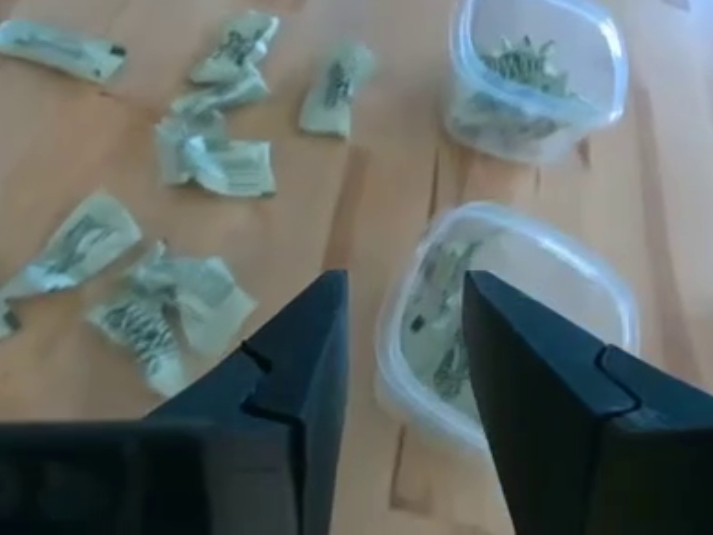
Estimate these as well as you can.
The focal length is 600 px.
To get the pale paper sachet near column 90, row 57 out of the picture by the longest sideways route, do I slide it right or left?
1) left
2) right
2)

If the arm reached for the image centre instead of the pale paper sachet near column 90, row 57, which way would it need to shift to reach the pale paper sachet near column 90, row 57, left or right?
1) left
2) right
1)

